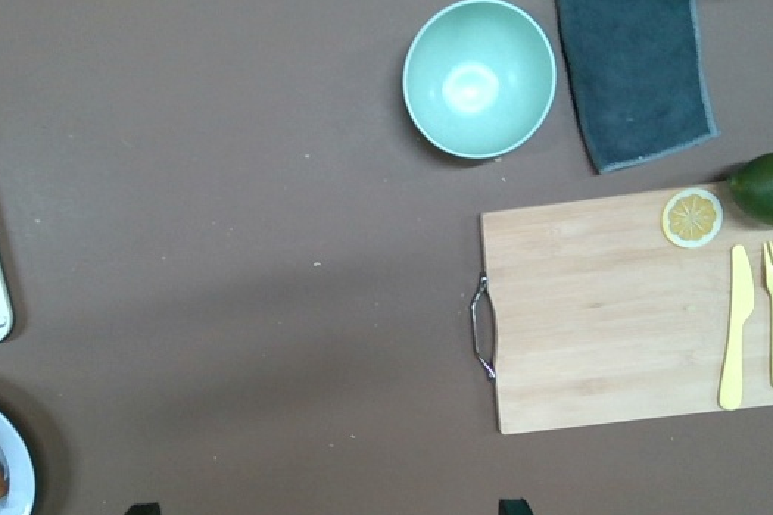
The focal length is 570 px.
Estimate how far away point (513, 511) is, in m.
0.139
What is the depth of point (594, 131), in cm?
55.0
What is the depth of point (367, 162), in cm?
56.6
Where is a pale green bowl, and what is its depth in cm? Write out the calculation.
Location: (479, 72)
Edges: (404, 78), (555, 78)
Span in the image = 555 - 404 = 151 px
Real span ≈ 13.3 cm
Depth = focal length * real span / span in the image = 570 * 13.3 / 151 = 50.2 cm
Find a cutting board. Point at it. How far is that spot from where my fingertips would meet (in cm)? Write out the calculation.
Where the fingertips would meet: at (332, 509), depth ≈ 16.4 cm
Cutting board: at (613, 315), depth ≈ 58.2 cm
Ahead = object depth - fingertip depth = 58.2 - 16.4 = 41.8 cm
Right of the fingertips ≈ 26.0 cm
Down from the fingertips ≈ -4.6 cm
Distance = sqrt(ahead^2 + right^2 + down^2) = sqrt(41.8^2 + 26.0^2 + (-4.6)^2) = 49.4 cm
